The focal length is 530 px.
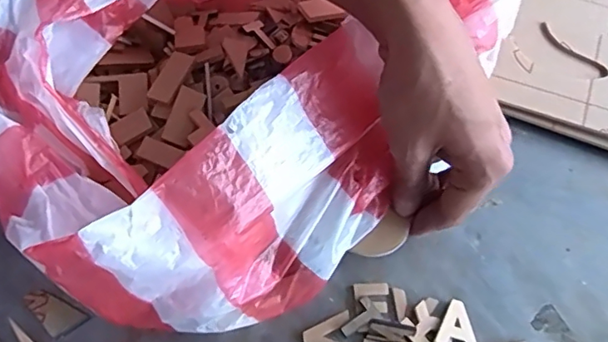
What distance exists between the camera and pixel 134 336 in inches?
12.60

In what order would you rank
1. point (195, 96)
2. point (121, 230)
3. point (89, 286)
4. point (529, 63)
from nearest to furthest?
point (121, 230) → point (89, 286) → point (195, 96) → point (529, 63)

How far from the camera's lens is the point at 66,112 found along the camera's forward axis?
302 millimetres

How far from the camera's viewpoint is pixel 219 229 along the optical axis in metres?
0.267

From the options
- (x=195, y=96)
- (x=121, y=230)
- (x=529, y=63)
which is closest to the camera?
(x=121, y=230)

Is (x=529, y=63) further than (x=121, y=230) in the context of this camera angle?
Yes

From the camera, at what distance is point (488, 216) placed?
363mm

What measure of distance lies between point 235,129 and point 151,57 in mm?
151

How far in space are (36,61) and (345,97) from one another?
181 millimetres

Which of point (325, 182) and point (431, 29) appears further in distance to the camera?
point (325, 182)

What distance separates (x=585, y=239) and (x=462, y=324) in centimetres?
10.4

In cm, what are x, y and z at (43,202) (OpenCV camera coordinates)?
(-14.2, 1.7, 28.0)

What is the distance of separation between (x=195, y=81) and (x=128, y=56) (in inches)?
2.32

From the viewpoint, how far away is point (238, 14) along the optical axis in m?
0.405

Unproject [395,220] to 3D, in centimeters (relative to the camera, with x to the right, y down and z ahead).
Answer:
(5.5, 3.0, 33.2)

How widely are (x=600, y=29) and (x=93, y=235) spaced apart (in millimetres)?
387

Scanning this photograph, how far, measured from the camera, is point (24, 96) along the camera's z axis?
0.306m

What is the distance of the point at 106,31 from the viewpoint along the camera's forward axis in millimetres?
334

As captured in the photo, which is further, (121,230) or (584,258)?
(584,258)

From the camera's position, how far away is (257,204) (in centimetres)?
27.2

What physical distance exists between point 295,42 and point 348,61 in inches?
3.17

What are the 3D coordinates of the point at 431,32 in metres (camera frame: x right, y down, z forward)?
(0.060, -0.067, 0.261)

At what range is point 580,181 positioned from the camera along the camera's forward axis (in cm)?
37.7
